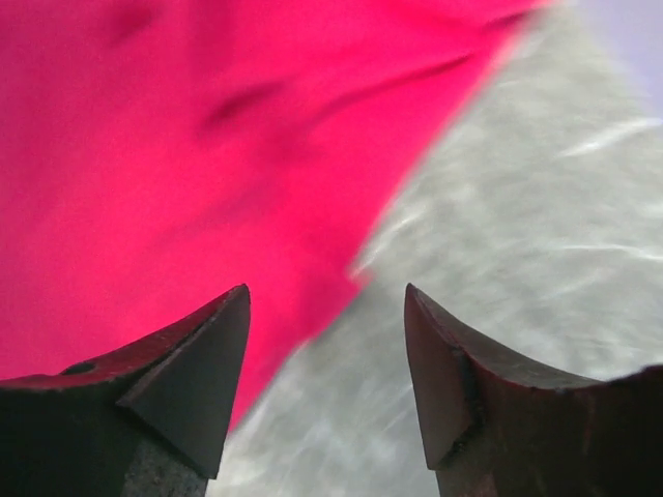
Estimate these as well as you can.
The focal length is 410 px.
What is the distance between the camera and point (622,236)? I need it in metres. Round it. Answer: 0.24 m
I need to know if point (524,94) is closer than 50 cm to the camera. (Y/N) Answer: Y
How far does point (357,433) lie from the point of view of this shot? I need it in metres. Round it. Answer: 0.22 m
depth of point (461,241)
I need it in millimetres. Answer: 226 mm
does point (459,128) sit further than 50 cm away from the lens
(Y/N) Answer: N
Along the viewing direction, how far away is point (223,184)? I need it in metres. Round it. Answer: 0.19 m
